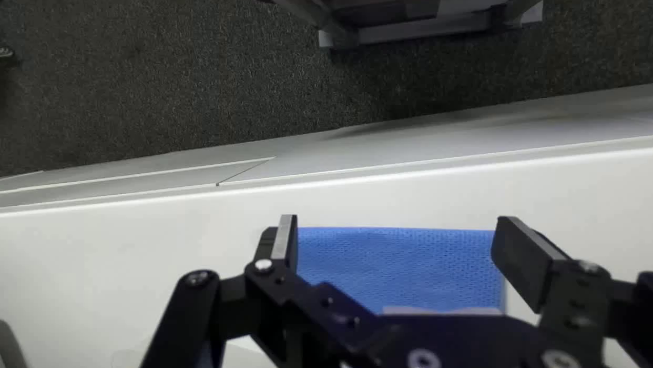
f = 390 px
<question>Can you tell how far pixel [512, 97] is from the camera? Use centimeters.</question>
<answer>105.8 centimeters.</answer>
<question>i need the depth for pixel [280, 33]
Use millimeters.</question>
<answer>1179 millimeters.</answer>
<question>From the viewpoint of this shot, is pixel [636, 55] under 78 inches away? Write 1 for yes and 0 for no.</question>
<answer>1</answer>
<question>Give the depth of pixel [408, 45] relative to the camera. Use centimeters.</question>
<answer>109.3 centimeters.</answer>
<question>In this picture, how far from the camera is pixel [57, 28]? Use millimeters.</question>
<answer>1383 millimeters.</answer>
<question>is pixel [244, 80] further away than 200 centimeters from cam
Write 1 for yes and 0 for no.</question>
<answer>0</answer>
